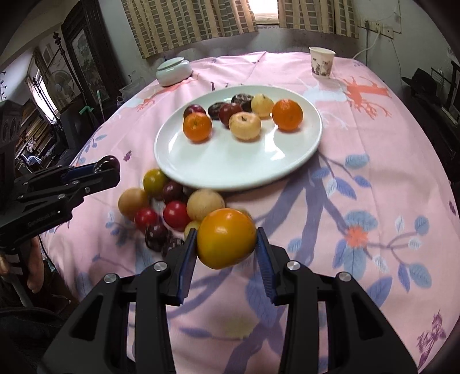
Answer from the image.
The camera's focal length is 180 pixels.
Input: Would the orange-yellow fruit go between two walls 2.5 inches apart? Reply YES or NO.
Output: YES
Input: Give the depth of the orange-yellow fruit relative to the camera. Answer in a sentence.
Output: From the look of it, the orange-yellow fruit is 3.8 inches from the camera.
